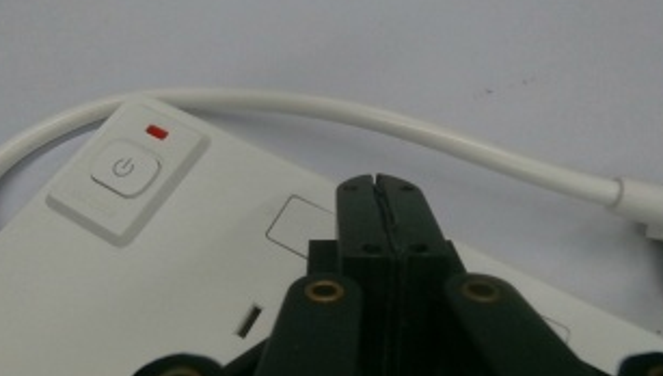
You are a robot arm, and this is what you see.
(1) Does the camera see the spot at column 489, row 277 at a greater distance than the spot at column 536, row 180? Format: JSON
Solution: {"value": false}
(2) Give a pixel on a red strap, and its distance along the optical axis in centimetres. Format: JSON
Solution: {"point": null, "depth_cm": null}
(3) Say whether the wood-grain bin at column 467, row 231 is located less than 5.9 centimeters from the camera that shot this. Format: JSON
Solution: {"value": null}
(4) Depth to the spot at column 454, row 184, please. In centimetres, please. Format: JSON
Solution: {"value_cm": 15.4}
(5) From this vantage point, how far off is the power strip at column 80, row 288 (centimetres)? Format: JSON
Solution: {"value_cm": 11.2}
